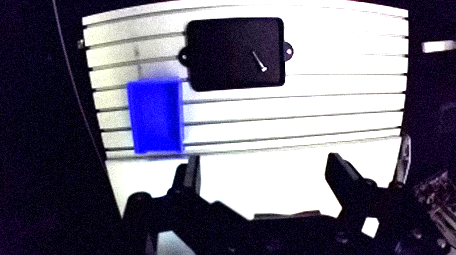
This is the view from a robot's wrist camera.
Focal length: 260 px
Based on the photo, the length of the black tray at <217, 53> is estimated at 0.24 m.
